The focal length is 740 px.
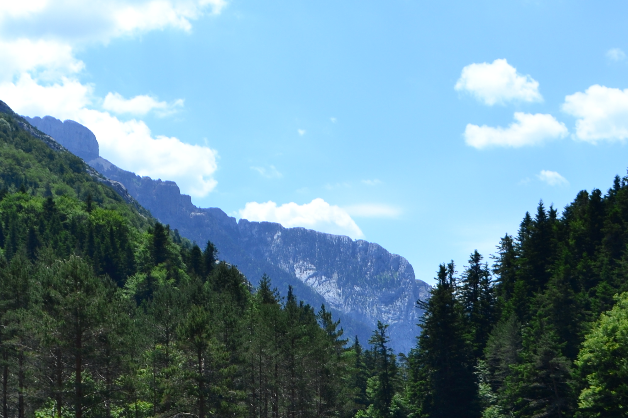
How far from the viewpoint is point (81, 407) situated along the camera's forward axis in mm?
63049

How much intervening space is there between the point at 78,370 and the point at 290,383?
24476mm

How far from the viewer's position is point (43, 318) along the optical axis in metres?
64.1

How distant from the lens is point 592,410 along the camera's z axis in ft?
258

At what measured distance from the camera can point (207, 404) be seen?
65702 mm

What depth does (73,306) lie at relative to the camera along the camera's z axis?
204 ft

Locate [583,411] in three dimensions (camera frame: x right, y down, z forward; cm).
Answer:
(2806, 2174, 8001)

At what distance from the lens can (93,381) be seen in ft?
216

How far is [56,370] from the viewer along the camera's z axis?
211 ft

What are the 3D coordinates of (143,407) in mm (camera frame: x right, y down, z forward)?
(-15834, 18436, 65373)

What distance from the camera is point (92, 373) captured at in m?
67.8

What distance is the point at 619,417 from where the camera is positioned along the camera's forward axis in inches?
3035

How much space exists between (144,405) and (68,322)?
1036 cm

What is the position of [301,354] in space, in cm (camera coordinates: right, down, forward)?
(-163, 1572, 7774)

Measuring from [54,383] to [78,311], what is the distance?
7.89 meters
